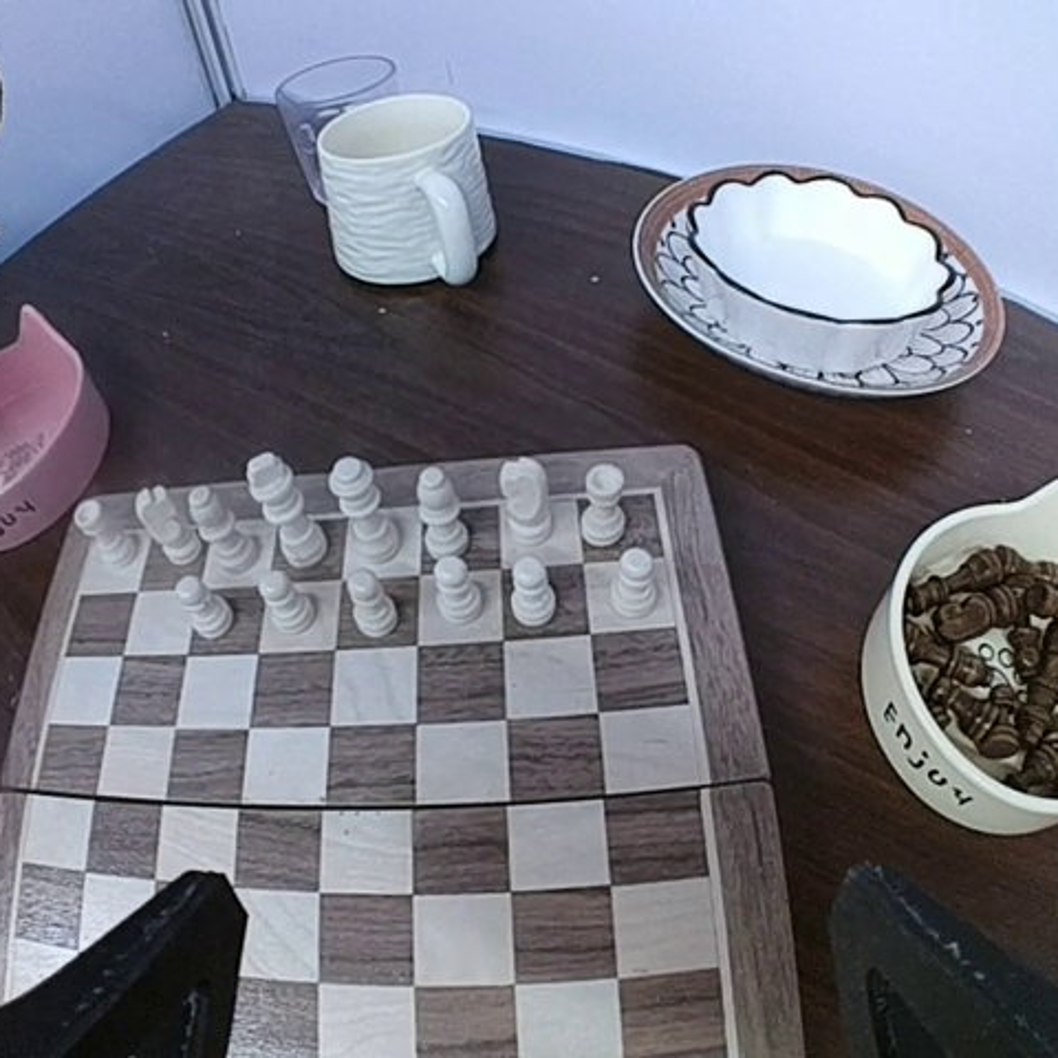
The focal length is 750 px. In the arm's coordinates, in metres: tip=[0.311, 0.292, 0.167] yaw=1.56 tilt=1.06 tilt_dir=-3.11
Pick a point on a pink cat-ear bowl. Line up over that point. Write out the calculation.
Pink cat-ear bowl: pixel (14, 450)
Going straight down, the gripper lands at: (574, 969)
Offset right in the picture: about -0.311 m
Offset up in the picture: about 0.243 m
Picture right, in the arm's axes = (cos(yaw), sin(yaw)) = (cos(1.56), sin(1.56)) = (0.011, 1.000)
Picture up, in the arm's axes = (-sin(yaw), cos(yaw)) = (-1.000, 0.011)
Move = offset right * picture right + offset up * picture up = -0.311 * (0.011, 1.000) + 0.243 * (-1.000, 0.011) = (-0.246, -0.308) m
Target = tip + move = (0.311, 0.292) + (-0.246, -0.308) = (0.065, -0.016) m
Length of the move = sqrt((-0.246)^2 + (-0.308)^2) = 0.394 m
Lined up before moving (within 0.02 m)? 0.394 >= 0.02, so no
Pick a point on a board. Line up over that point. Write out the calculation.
Board: pixel (488, 832)
Going straight down, the gripper lands at: (574, 969)
Offset right in the picture: about -0.025 m
Offset up in the picture: about 0.045 m
Picture right, in the arm's axes = (cos(yaw), sin(yaw)) = (cos(1.56), sin(1.56)) = (0.011, 1.000)
Picture up, in the arm's axes = (-sin(yaw), cos(yaw)) = (-1.000, 0.011)
Move = offset right * picture right + offset up * picture up = -0.025 * (0.011, 1.000) + 0.045 * (-1.000, 0.011) = (-0.045, -0.025) m
Target = tip + move = (0.311, 0.292) + (-0.045, -0.025) = (0.266, 0.267) m
Length of the move = sqrt((-0.045)^2 + (-0.025)^2) = 0.051 m
Lined up before moving (within 0.02 m)? 0.051 >= 0.02, so no
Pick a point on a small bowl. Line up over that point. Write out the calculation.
Small bowl: pixel (1048, 523)
Going straight down, the gripper lands at: (574, 969)
Offset right in the picture: about 0.201 m
Offset up in the picture: about 0.140 m
Picture right, in the arm's axes = (cos(yaw), sin(yaw)) = (cos(1.56), sin(1.56)) = (0.011, 1.000)
Picture up, in the arm's axes = (-sin(yaw), cos(yaw)) = (-1.000, 0.011)
Move = offset right * picture right + offset up * picture up = 0.201 * (0.011, 1.000) + 0.140 * (-1.000, 0.011) = (-0.138, 0.203) m
Target = tip + move = (0.311, 0.292) + (-0.138, 0.203) = (0.173, 0.495) m
Length of the move = sqrt((-0.138)^2 + 0.203^2) = 0.245 m
Lined up before moving (within 0.02 m)? 0.245 >= 0.02, so no
